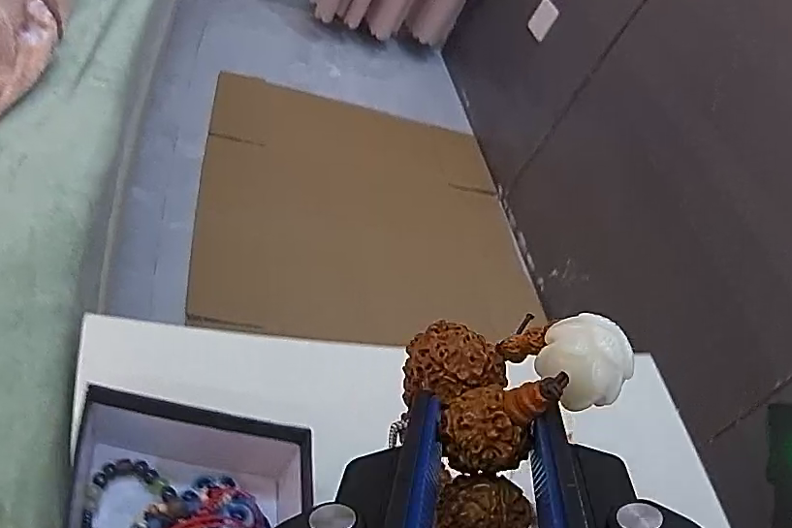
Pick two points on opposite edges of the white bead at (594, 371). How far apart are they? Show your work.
Physical size ≈ 2.0 cm
Edge pixels: (555, 321), (616, 399)
Apparent size = √((616 - 555)² + (399 - 321)²) = 99 px
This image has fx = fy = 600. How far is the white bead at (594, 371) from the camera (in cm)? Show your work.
Distance from the camera = focal length · physical size / apparent size = 600 · 2.0 / 99 = 12.1 cm
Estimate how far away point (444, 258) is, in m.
1.189
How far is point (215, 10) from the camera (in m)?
1.410
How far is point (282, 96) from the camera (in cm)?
129.3
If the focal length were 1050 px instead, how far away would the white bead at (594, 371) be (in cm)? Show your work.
Distance from the camera = focal length · physical size / apparent size = 1050 · 2.0 / 99 = 21.2 cm
